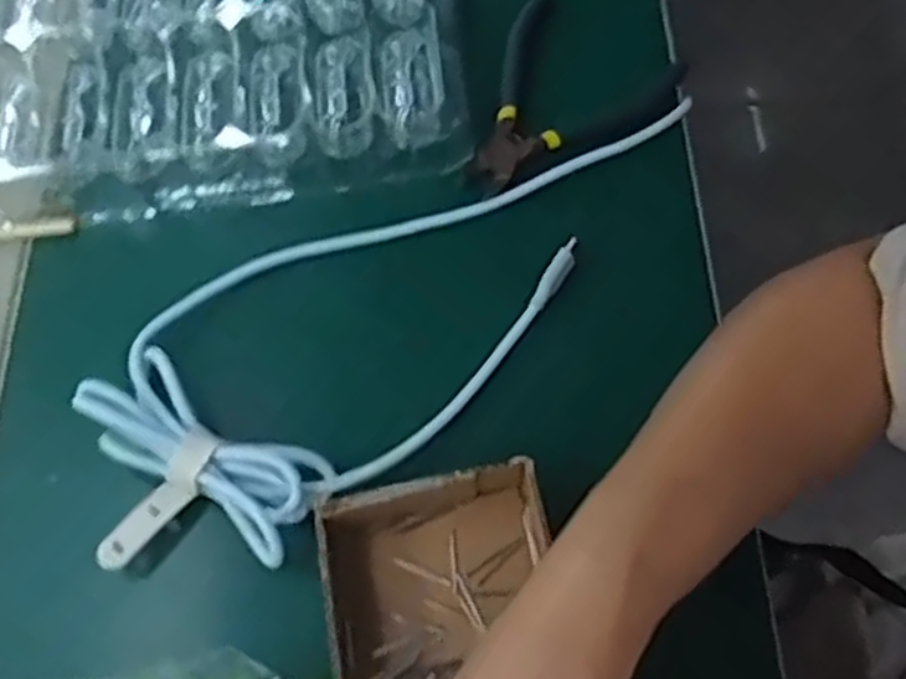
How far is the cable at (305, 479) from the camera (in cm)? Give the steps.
Edges: (109, 569), (687, 97)
Physical size ≈ 30.9 cm
Apparent size = sqrt((687 - 109)^2 + (569 - 97)^2) = 746 px
Focal length ≈ 940 px
Distance = focal length * physical size / apparent size = 940 * 30.9 / 746 = 38.9 cm
